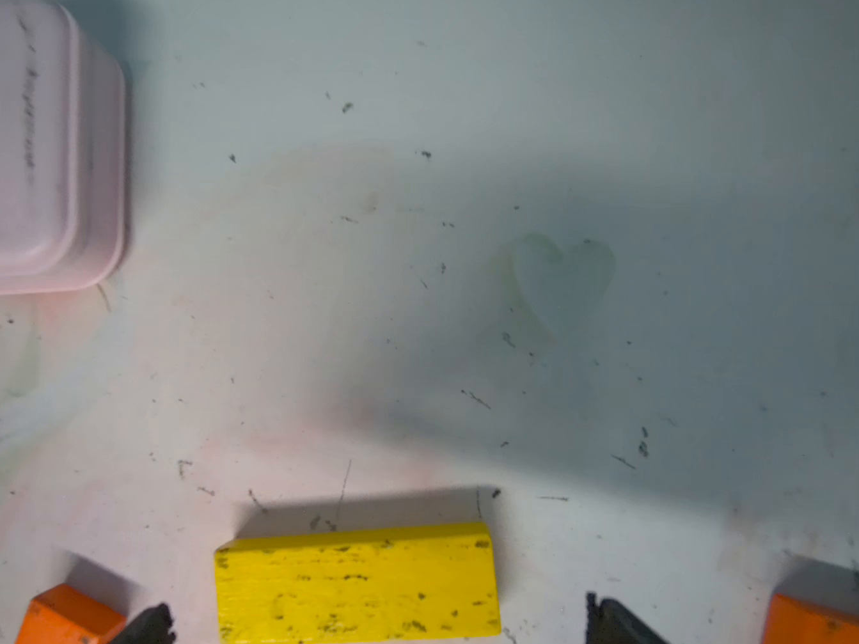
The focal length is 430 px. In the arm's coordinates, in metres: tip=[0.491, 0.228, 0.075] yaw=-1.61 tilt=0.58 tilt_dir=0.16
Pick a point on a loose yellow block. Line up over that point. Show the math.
Loose yellow block: at (357, 586)
Spot straight below the gripper: (388, 562)
Gap right in the image ≈ -0.011 m
Gap up in the image ≈ -0.007 m
Image right, in the arm's axes = (cos(yaw), sin(yaw)) = (cos(-1.61), sin(-1.61)) = (-0.039, -0.999)
Image up, in the arm's axes = (-sin(yaw), cos(yaw)) = (0.999, -0.039)
Move = gap right * image right + gap up * image up = -0.011 * (-0.039, -0.999) + (-0.007) * (0.999, -0.039) = (-0.007, 0.011) m
New position = tip + move = (0.491, 0.228) + (-0.007, 0.011) = (0.484, 0.239) m
Length of the move = sqrt((-0.007)^2 + 0.011^2) = 0.013 m
Lined up before moving (within 0.02 m)? 0.013 < 0.02, so yes
